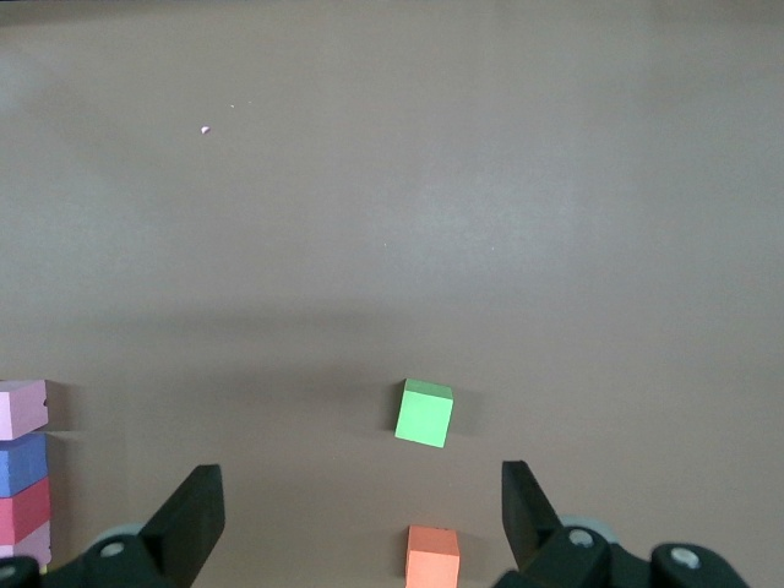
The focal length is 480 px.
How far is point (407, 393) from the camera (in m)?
0.57
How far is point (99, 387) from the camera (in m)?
0.63
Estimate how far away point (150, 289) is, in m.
0.61
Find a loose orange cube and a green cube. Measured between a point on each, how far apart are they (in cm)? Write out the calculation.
Loose orange cube: at (434, 559), depth: about 58.1 cm
Green cube: at (423, 413), depth: about 56.7 cm
Offset across the image: about 18.5 cm
Depth offset = 58.1 - 56.7 = 1.4 cm
Distance = sqrt(offset across the image^2 + depth offset^2) = sqrt(18.5^2 + 1.4^2) = 18.6 cm
